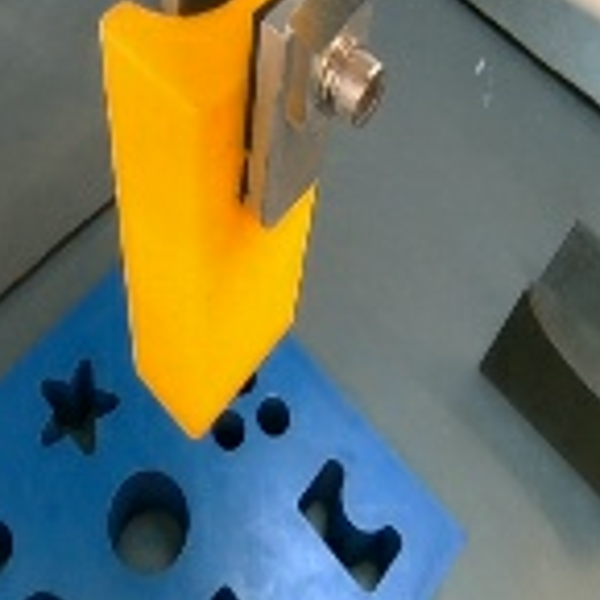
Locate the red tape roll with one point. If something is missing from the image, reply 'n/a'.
n/a
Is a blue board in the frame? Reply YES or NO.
YES
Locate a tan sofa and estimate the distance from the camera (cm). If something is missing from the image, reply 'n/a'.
n/a
